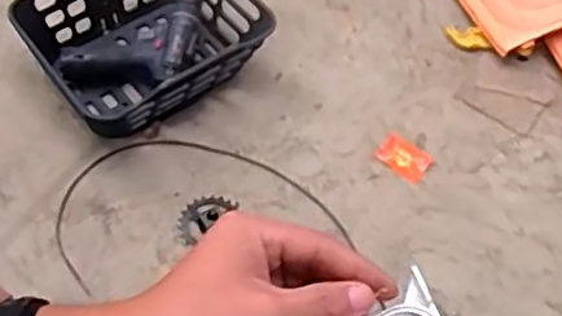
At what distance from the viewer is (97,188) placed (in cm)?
103.1

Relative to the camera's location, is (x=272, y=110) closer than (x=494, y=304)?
No

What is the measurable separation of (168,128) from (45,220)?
0.225m

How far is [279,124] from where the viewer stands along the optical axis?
1131 millimetres

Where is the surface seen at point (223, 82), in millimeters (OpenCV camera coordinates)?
(-88, -116, 1150)

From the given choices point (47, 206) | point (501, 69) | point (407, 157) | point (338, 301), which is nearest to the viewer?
point (338, 301)

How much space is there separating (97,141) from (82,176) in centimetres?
6.1

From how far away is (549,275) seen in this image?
41.03 inches

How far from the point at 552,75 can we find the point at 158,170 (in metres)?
0.644

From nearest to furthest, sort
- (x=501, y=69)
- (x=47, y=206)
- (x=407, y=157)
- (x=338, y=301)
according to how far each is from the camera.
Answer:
(x=338, y=301) → (x=47, y=206) → (x=407, y=157) → (x=501, y=69)

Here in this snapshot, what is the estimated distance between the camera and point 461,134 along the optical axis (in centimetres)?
115.4

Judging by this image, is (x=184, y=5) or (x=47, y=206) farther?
(x=184, y=5)

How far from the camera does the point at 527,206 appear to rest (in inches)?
43.32

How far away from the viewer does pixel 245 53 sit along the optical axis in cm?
108.6

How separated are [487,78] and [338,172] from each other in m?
0.304

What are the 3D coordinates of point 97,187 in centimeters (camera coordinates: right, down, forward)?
(-25.4, 4.1, 103.2)

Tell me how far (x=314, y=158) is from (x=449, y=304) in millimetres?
271

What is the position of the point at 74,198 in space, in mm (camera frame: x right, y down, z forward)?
(-282, 56, 1014)

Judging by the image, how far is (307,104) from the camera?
3.795 ft

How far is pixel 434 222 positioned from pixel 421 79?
25.6 centimetres

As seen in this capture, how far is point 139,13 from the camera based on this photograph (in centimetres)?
118.9

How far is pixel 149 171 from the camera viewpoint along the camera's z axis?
1060 mm

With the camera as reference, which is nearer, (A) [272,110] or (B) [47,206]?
(B) [47,206]
